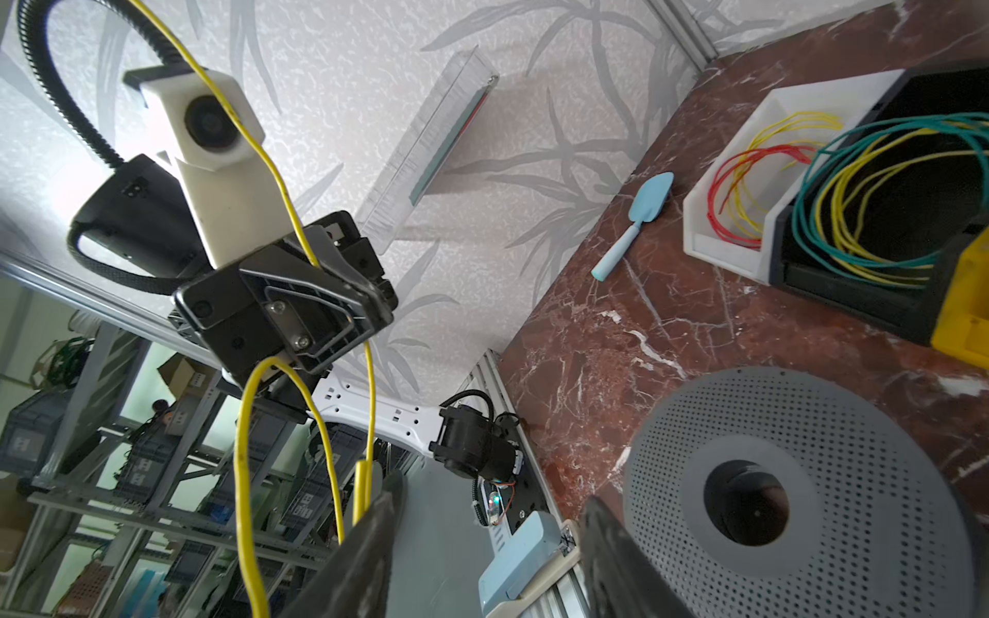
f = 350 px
Query: Looking down the gripper's axis, how far ahead of the tips is the grey spool?
A. 1 centimeter
B. 4 centimeters
C. 2 centimeters
D. 5 centimeters
Result: D
Query: What's the left-right and up-down distance between where the gripper is pointing and the grey spool?
A. 22 centimeters to the right, 11 centimeters up
B. 22 centimeters to the right, 11 centimeters down
C. 22 centimeters to the left, 11 centimeters up
D. 22 centimeters to the left, 11 centimeters down
Result: B
